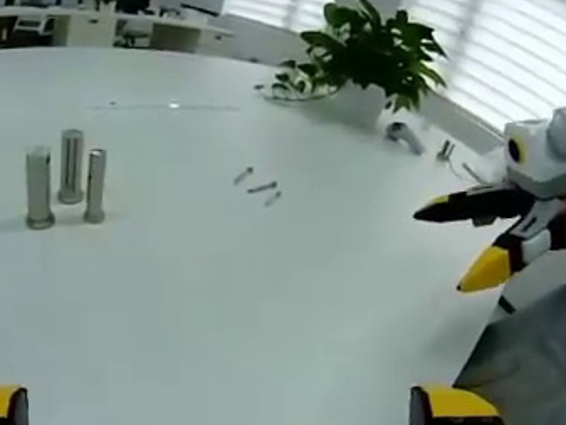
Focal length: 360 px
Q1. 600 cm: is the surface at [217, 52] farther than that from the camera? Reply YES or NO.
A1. NO

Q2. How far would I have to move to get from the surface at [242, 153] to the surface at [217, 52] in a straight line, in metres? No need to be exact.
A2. 3.01 m

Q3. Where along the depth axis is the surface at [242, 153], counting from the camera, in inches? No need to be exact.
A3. 19 in

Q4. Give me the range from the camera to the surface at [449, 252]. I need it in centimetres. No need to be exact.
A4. 47 cm

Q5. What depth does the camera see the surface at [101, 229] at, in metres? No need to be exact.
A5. 0.26 m

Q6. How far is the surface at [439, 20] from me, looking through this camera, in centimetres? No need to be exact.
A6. 216 cm

